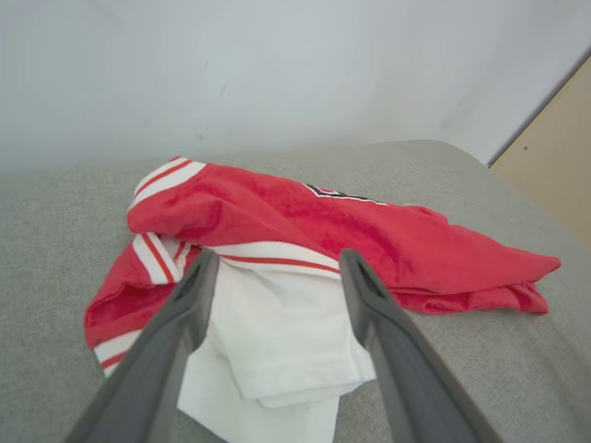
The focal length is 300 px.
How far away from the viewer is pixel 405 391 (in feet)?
0.200

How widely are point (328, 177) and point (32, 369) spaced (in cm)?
32.8

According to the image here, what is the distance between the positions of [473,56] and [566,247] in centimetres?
53.2

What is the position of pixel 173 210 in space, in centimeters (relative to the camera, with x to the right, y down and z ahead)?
(-7.5, -0.7, 18.1)

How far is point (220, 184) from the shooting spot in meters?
0.201

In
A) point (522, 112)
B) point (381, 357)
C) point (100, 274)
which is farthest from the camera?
point (522, 112)

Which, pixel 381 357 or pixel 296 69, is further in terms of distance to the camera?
pixel 296 69

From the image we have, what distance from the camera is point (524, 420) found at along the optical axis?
0.222 meters

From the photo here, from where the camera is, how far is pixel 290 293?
18.2 cm

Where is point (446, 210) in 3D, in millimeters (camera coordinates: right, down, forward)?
(201, -14, 414)

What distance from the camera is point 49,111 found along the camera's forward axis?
1.194 feet

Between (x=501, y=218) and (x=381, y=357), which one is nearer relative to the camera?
(x=381, y=357)

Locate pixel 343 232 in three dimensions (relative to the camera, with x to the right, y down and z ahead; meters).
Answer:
(0.037, 0.009, 0.230)

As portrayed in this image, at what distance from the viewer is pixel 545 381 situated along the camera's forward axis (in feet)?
0.840

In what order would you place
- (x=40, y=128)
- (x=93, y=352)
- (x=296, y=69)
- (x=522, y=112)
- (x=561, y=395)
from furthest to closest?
(x=522, y=112) > (x=296, y=69) > (x=40, y=128) > (x=561, y=395) > (x=93, y=352)

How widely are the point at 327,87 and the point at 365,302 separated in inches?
23.04

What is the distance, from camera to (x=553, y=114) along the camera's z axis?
3.570 ft

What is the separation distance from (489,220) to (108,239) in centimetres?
48.0

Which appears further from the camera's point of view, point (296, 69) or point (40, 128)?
point (296, 69)

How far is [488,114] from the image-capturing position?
1.004m

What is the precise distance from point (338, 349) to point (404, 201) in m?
0.269

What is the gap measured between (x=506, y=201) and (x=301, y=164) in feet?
1.234

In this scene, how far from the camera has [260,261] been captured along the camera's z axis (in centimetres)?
18.4
